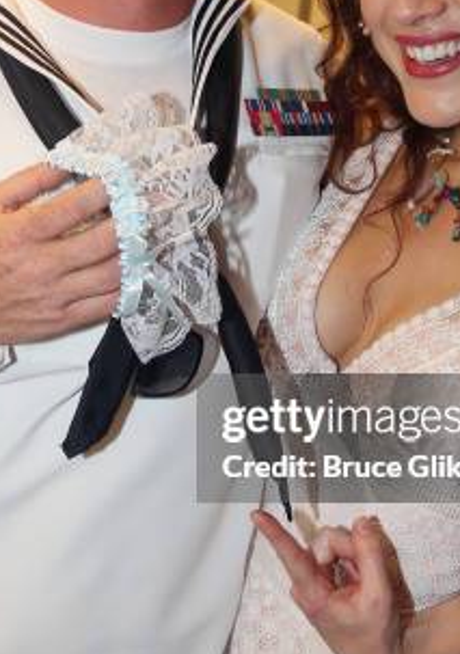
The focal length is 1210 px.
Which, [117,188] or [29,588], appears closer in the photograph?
[117,188]

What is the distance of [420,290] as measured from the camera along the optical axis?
5.34ft

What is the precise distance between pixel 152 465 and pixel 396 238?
0.47m

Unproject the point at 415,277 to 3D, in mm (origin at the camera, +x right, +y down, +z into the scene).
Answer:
(252, -67, 1643)

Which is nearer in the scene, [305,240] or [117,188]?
[117,188]

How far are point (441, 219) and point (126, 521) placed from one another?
0.60m

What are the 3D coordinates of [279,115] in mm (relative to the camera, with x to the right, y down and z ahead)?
(70, -301, 1709)

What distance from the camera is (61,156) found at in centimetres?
120

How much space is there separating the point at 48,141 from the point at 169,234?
0.30 m

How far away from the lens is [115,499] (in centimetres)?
155

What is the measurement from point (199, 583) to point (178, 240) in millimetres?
590

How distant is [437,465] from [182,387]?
1.14ft

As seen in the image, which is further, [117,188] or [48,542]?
[48,542]

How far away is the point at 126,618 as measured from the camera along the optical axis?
1.60 m

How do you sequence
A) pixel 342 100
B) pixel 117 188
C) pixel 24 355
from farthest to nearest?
pixel 342 100 → pixel 24 355 → pixel 117 188

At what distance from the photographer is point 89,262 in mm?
1224

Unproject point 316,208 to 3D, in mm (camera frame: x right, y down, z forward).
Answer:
(128, -176, 1787)

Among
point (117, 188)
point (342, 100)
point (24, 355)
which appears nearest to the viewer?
point (117, 188)

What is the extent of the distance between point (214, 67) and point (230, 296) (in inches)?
15.1

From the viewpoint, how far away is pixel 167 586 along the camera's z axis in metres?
1.61

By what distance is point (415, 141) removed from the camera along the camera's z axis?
1.80 m

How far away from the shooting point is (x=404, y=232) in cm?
171

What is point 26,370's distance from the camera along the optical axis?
1535mm
